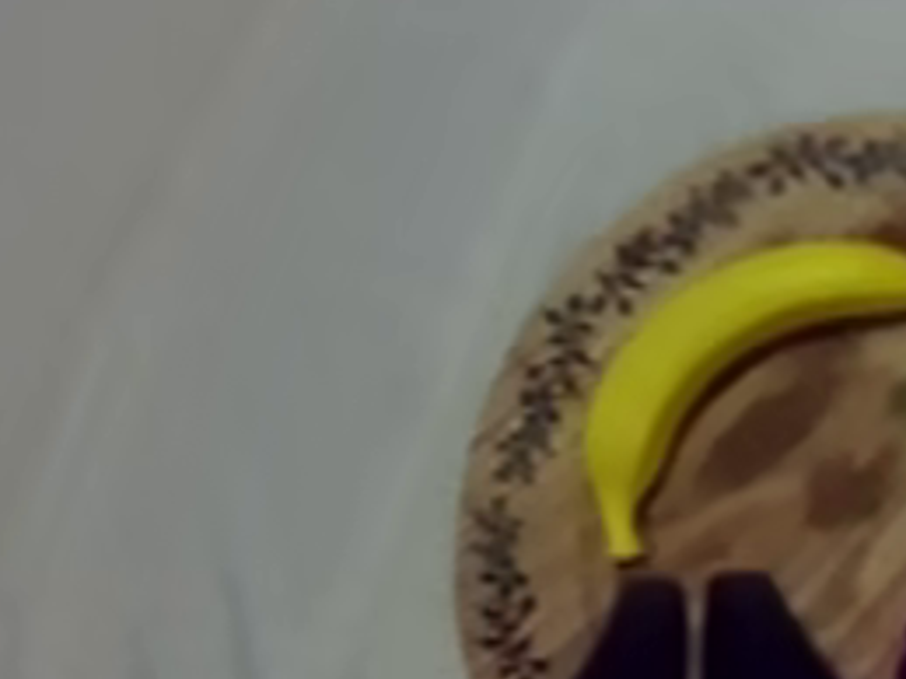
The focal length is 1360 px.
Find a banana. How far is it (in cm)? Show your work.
Position in the image: (799, 285)
Opposite edges: (591, 478), (864, 243)
Span in the image = √((864 − 591)² + (478 − 243)²) = 360 px
Actual span ≈ 13.5 cm
Distance = focal length × actual span / span in the image = 1360 × 13.5 / 360 = 51.0 cm
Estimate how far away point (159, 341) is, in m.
0.644
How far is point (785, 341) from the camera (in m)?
0.530
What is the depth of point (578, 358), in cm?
54.9
